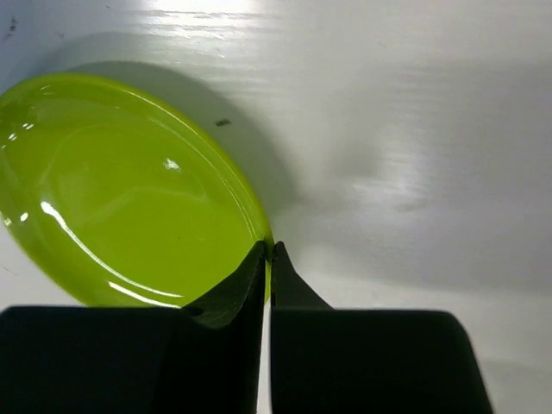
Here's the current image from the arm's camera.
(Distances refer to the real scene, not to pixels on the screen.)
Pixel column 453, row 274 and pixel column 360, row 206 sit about 6.1 centimeters from each other.
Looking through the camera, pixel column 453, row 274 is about 16.8 centimeters away.
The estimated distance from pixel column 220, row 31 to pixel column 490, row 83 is 9.9 centimeters.
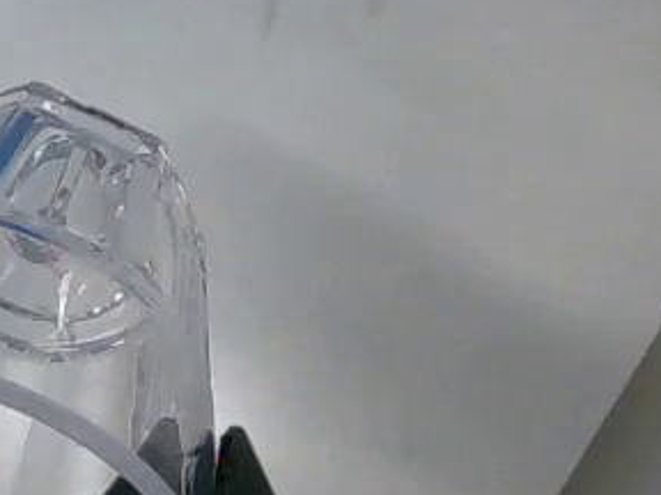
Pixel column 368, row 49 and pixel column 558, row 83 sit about 8.5 centimeters from each other.
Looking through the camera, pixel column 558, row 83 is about 40.3 centimeters away.
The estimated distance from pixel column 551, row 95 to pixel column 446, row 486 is 19.0 centimeters.
